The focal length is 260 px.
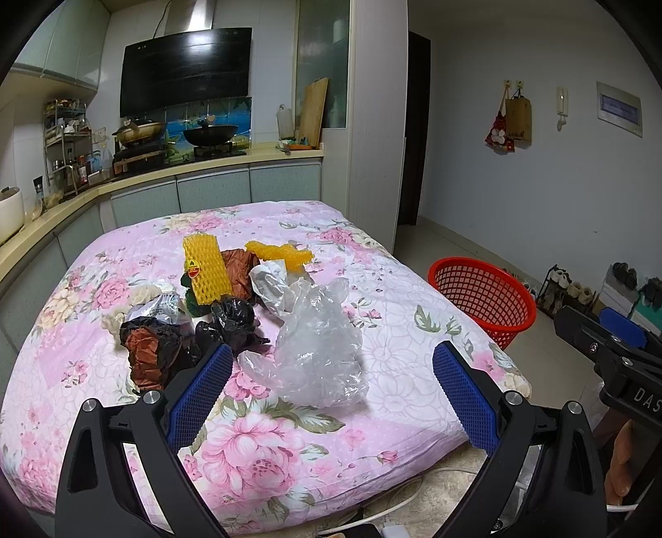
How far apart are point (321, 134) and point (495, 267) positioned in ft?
3.675

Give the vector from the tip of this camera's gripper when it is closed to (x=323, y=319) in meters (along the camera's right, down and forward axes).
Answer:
(-0.005, -0.003, 0.050)

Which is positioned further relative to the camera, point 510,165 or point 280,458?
point 510,165

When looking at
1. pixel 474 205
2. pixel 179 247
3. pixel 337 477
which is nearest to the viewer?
pixel 337 477

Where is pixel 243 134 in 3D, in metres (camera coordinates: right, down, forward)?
(-0.583, -0.942, 1.461)

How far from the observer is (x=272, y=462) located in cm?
14.0

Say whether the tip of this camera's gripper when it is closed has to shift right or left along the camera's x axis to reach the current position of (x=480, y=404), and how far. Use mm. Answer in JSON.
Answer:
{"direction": "right", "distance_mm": 49}

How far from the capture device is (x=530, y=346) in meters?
1.064

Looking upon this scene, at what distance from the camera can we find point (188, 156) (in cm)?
120.5

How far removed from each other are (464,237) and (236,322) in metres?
2.357

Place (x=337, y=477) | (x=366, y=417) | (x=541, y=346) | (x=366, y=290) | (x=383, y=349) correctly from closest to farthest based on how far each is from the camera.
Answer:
(x=337, y=477) → (x=366, y=417) → (x=383, y=349) → (x=366, y=290) → (x=541, y=346)

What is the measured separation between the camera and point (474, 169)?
180.6 centimetres

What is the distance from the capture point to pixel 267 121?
4.874ft

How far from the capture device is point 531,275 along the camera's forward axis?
1545 millimetres

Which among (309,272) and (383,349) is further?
(309,272)

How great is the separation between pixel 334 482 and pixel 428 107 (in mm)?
2706

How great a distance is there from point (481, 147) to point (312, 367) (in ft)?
7.425

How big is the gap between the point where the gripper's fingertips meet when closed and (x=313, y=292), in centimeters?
6.3

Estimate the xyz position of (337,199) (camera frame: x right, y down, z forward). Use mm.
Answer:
(35, -368, 1209)

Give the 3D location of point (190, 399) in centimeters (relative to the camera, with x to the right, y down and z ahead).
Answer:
(-4.8, 4.2, 7.0)

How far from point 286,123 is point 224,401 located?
1.705m

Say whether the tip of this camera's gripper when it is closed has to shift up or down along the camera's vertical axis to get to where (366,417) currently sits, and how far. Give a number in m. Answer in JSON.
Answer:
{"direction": "down", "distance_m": 0.077}

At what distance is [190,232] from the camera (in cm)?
47.3

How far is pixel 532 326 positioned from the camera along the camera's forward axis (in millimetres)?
1202

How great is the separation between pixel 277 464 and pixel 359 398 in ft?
0.260

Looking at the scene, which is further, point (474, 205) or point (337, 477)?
point (474, 205)

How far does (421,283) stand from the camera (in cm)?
34.0
